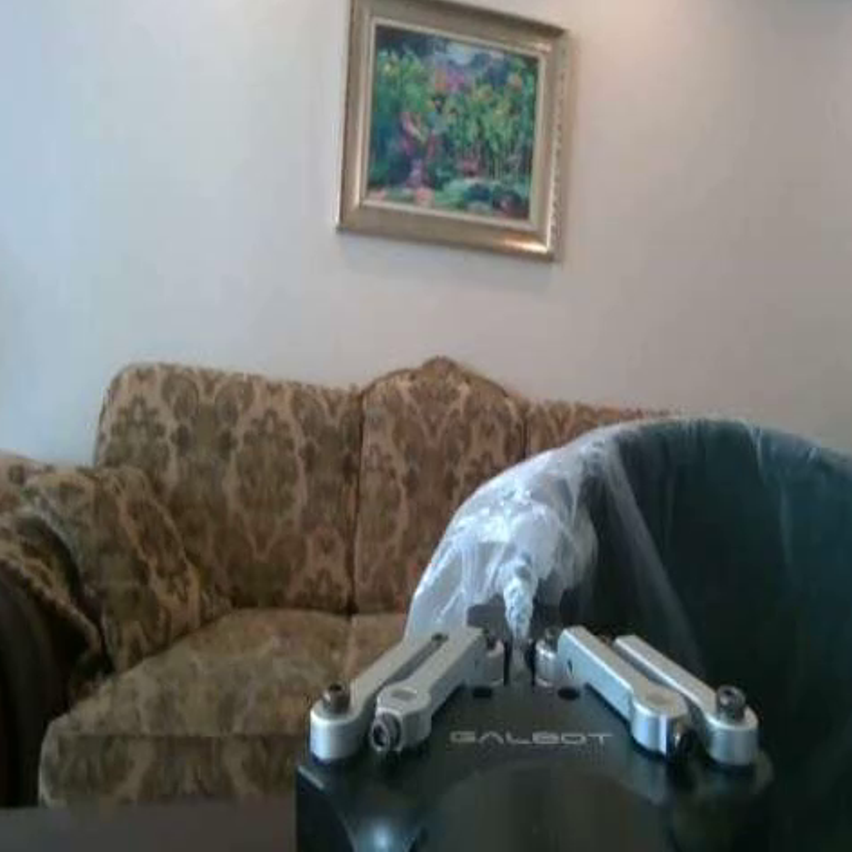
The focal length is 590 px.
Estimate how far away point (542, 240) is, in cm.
223.3
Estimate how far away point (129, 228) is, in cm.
198.0
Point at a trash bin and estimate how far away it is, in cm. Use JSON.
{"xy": [800, 601], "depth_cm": 26.3}
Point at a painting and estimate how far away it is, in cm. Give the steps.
Location: (448, 123)
Edges: (345, 116), (565, 129)
Span in the image = √((565 - 345)² + (129 - 116)²) = 220 px
Real span ≈ 81.4 cm
Distance from the camera = focal length × real span / span in the image = 590 × 81.4 / 220 = 218.3 cm
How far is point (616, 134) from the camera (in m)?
2.290
